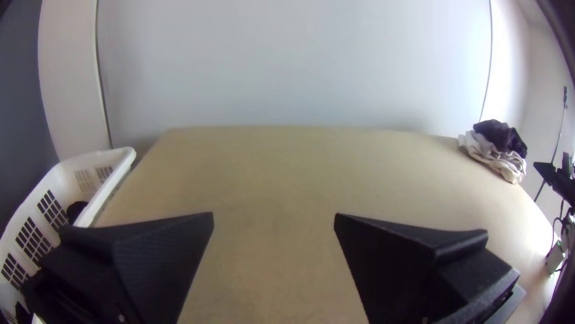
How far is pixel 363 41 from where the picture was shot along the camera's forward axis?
547 millimetres

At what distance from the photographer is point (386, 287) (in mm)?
58

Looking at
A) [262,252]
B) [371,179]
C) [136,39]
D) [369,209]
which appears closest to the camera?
[262,252]

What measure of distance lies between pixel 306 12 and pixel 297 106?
315 millimetres

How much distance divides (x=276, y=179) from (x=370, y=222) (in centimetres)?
28.2

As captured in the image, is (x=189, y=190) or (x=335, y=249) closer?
(x=335, y=249)

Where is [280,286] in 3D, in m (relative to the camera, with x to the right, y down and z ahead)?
(0.008, 0.127, 0.192)

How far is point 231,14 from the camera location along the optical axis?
48.9 cm

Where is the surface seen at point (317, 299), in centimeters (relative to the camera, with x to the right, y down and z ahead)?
(4.6, 13.7, 17.7)

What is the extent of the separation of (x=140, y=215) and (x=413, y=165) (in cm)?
56.7

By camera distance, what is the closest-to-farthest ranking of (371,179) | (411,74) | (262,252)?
1. (262,252)
2. (371,179)
3. (411,74)

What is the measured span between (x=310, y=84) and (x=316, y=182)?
0.400m

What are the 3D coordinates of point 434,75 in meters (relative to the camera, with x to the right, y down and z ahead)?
(0.671, -0.374, 0.600)

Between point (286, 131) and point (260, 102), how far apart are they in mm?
168

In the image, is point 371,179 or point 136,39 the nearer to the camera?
point 371,179

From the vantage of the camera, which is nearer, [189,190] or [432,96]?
[189,190]

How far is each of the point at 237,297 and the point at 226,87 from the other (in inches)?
23.14

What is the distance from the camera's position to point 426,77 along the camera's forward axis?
0.606 m

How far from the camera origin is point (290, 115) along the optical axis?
67.2cm

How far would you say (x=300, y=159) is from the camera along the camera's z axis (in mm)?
418

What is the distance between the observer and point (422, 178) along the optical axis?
366 millimetres

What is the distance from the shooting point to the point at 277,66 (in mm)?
586

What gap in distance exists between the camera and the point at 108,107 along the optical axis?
594mm
